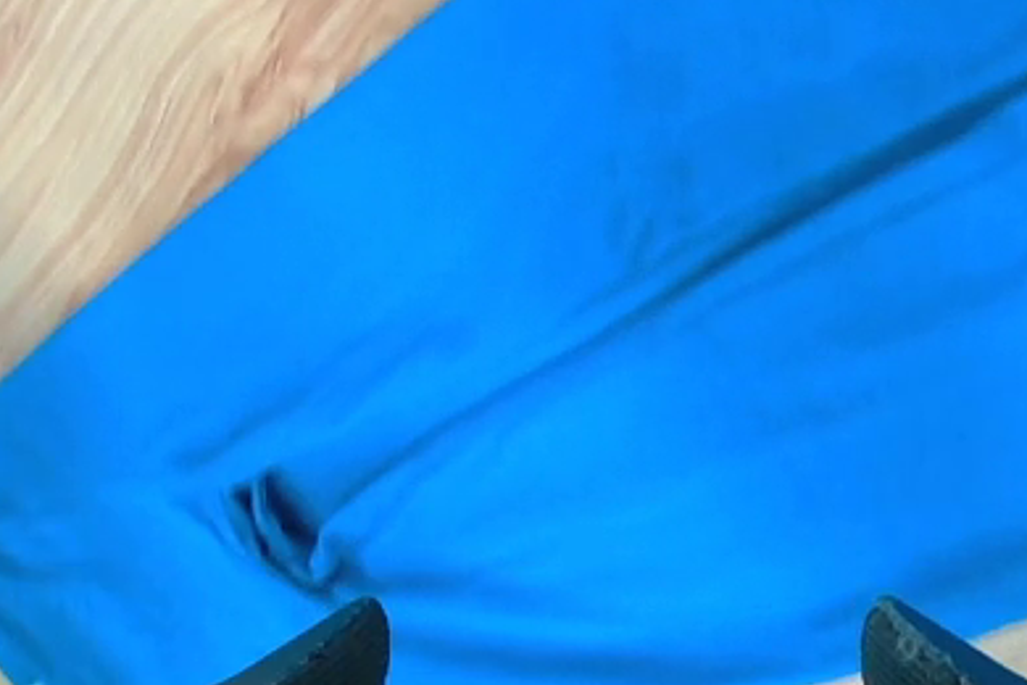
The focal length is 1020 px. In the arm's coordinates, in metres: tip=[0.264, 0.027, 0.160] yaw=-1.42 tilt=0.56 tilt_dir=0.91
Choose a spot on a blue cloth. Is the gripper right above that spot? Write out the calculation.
Blue cloth: at (975, 238)
Where the gripper would land: (846, 327)
Offset right in the image: about 0.029 m
Offset up in the image: about 0.026 m
Image right, in the arm's axes = (cos(yaw), sin(yaw)) = (cos(-1.42), sin(-1.42)) = (0.150, -0.989)
Image up, in the arm's axes = (-sin(yaw), cos(yaw)) = (0.989, 0.150)
Move = offset right * image right + offset up * image up = 0.029 * (0.150, -0.989) + 0.026 * (0.989, 0.150) = (0.030, -0.025) m
Target = tip + move = (0.264, 0.027) + (0.030, -0.025) = (0.294, 0.002) m
Length of the move = sqrt(0.030^2 + (-0.025)^2) = 0.039 m
Lined up (within 0.02 m)? 0.039 >= 0.02, so no
